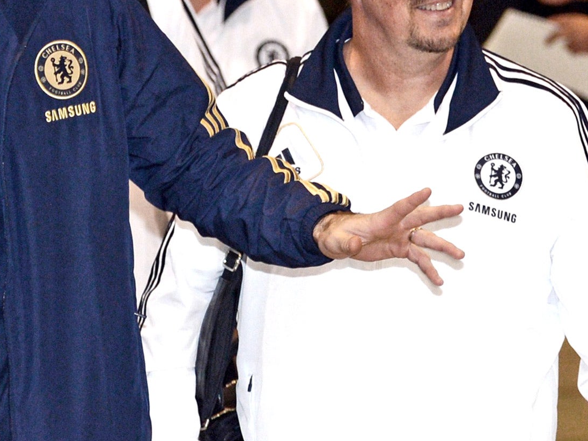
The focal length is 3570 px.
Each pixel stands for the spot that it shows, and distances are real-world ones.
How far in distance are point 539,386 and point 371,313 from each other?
373mm

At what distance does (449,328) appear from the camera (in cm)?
723

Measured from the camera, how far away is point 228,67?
463 inches

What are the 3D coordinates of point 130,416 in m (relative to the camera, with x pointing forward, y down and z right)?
(6.81, 0.37, -0.31)

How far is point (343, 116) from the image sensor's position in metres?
7.55

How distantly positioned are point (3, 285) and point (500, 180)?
1.21 metres

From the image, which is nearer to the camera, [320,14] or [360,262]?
[360,262]

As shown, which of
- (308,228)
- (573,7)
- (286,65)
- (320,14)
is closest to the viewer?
(308,228)

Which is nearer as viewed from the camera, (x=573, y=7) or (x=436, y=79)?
(x=436, y=79)

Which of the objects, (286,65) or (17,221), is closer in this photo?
(17,221)

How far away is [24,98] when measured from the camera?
6657 millimetres

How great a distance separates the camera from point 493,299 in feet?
23.8

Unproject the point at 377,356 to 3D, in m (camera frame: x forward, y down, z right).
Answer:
(7.24, 0.28, 0.17)

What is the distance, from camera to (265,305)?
751 centimetres

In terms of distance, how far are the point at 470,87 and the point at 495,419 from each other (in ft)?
2.27

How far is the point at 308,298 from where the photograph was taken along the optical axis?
7.39 metres

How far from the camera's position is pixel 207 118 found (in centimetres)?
702

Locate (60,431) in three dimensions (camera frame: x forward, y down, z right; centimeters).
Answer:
(659, 39, -43)

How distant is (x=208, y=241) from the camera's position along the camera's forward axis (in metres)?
7.67

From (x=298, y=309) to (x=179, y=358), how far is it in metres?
0.41

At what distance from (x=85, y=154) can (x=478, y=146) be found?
1.03m

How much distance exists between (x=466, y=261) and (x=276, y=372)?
0.47m

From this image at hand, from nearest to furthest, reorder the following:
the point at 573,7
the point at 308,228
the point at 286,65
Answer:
1. the point at 308,228
2. the point at 286,65
3. the point at 573,7
